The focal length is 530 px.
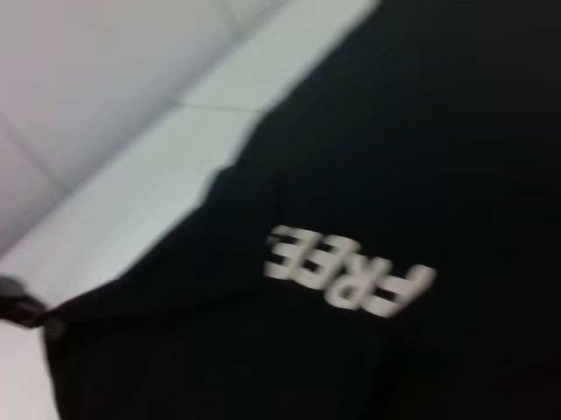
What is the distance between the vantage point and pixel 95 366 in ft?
1.54

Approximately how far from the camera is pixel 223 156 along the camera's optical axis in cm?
66.1

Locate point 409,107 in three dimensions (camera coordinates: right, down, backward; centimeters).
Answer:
(12.5, -10.5, -53.7)

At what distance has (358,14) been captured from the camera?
792 mm

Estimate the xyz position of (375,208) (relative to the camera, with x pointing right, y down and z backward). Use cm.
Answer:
(7.6, -0.2, -44.8)

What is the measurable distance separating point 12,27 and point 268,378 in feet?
2.14

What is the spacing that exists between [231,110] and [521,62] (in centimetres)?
38.7

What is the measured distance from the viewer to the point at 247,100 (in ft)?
2.46

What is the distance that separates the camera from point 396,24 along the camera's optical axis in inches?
27.23

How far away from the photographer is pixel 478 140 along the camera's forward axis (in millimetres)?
450

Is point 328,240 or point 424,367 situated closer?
point 424,367

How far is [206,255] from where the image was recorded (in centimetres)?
50.9

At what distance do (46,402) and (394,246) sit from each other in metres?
0.34

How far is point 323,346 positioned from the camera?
0.37m

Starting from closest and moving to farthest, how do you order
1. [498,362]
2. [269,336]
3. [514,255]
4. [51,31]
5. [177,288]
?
[498,362], [514,255], [269,336], [177,288], [51,31]

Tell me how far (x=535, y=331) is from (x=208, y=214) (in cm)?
34.4

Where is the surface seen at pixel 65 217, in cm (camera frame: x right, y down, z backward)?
(-31.1, 0.9, -75.4)

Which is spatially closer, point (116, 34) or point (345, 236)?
point (345, 236)

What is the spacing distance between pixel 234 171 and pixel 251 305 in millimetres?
208

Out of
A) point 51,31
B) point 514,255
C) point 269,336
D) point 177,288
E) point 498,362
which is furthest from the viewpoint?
point 51,31

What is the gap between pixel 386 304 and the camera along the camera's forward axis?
0.37m

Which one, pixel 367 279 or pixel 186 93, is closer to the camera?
pixel 367 279

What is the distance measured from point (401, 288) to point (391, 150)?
0.17 metres
